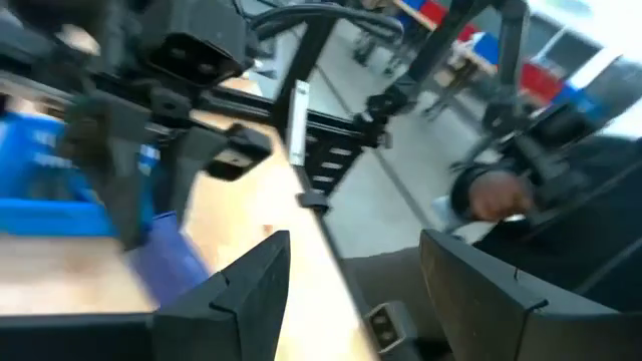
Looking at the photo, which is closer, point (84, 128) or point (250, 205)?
point (84, 128)

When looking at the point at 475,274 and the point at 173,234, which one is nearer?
the point at 475,274

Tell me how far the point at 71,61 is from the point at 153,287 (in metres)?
0.125

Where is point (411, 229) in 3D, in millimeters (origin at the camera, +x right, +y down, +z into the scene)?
(575, 294, 2126)

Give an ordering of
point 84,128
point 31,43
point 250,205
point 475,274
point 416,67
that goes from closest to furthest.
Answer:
1. point 475,274
2. point 31,43
3. point 84,128
4. point 250,205
5. point 416,67

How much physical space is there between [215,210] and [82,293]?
0.162m

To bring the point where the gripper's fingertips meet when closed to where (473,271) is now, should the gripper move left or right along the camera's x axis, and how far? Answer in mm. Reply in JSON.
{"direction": "right", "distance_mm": 24}

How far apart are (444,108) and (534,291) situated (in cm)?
450.2

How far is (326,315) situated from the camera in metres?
0.375

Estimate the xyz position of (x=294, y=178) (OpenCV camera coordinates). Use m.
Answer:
(-0.048, -0.008, 0.537)

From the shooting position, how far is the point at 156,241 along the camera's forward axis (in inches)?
6.61

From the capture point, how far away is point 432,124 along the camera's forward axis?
411.5 cm

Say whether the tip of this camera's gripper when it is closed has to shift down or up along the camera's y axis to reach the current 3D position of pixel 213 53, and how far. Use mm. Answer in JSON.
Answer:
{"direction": "up", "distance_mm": 91}

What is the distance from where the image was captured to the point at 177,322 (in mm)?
41

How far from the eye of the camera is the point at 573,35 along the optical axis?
3721mm

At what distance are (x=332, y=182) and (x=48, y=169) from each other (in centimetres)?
55.3

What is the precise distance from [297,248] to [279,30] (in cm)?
33.3

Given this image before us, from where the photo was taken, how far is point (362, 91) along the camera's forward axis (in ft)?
11.902

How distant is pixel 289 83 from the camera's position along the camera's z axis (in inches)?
22.97

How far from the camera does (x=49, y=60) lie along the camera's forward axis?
0.159 metres

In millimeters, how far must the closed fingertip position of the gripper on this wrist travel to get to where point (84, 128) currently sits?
154

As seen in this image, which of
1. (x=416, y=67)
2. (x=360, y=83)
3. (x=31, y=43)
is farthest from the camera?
(x=360, y=83)

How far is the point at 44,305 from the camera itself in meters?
0.252

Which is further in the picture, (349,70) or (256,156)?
(349,70)

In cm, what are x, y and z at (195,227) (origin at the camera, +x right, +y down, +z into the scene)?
(-14.8, 5.0, 37.4)

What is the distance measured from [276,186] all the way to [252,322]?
0.437m

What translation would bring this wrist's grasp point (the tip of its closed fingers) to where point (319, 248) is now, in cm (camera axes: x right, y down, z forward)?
(-1.6, 6.9, 34.0)
